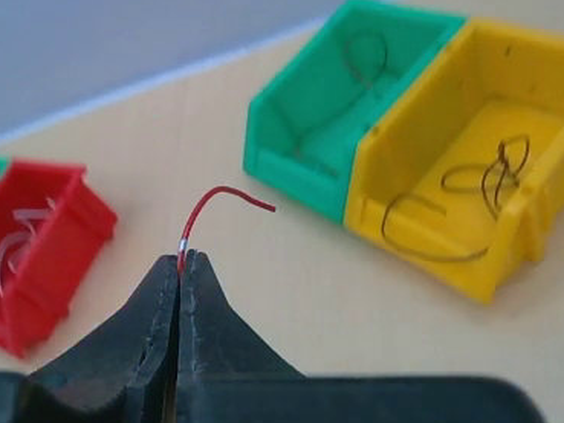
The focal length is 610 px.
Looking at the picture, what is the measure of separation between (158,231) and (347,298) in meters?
0.210

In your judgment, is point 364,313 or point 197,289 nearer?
point 197,289

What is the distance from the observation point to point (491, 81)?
495 mm

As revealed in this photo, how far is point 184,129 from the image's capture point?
0.656 meters

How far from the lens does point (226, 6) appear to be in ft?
2.187

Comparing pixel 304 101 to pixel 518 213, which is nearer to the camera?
pixel 518 213

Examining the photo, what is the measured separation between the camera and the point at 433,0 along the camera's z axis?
2.040 feet

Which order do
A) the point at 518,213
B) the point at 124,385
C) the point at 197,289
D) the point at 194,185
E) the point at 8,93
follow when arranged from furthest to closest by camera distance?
the point at 8,93 → the point at 194,185 → the point at 518,213 → the point at 197,289 → the point at 124,385

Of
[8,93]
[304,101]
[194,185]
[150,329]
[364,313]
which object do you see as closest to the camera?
[150,329]

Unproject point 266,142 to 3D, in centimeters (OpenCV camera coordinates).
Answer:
(-1.4, -6.0, 52.8)

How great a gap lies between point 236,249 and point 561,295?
9.76 inches

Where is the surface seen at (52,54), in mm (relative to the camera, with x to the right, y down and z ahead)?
(-280, -193, 705)

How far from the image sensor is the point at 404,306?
436mm

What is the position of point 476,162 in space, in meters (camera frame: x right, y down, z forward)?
(0.145, -0.037, 0.475)

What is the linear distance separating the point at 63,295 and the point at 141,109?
0.259m

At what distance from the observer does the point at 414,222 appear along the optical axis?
420mm

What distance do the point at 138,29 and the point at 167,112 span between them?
0.340ft

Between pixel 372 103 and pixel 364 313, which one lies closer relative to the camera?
pixel 364 313

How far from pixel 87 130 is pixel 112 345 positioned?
0.691m

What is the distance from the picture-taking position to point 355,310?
1.472ft

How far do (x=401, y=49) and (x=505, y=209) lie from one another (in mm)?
226

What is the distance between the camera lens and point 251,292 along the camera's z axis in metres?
0.493

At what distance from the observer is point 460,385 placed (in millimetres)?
36
